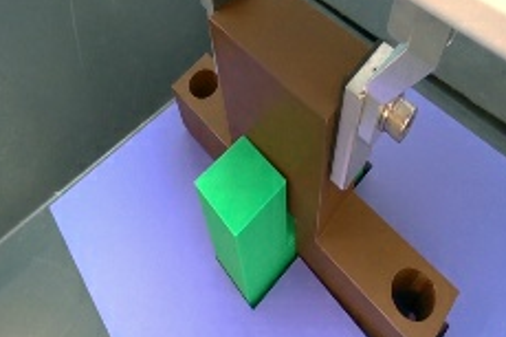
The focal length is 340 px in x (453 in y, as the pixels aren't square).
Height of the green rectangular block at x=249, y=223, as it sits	54 millimeters
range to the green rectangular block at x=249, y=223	143 millimeters
